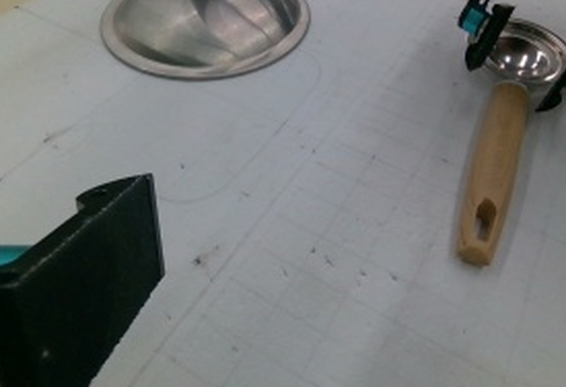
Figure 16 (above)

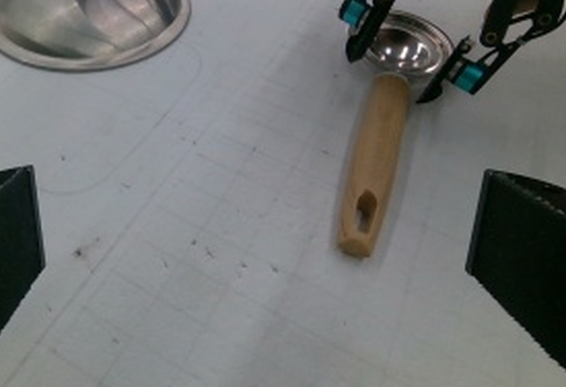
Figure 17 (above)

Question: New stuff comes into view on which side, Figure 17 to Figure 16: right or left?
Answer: left

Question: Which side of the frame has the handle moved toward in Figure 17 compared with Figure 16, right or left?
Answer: left

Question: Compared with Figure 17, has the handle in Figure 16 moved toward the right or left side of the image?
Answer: right

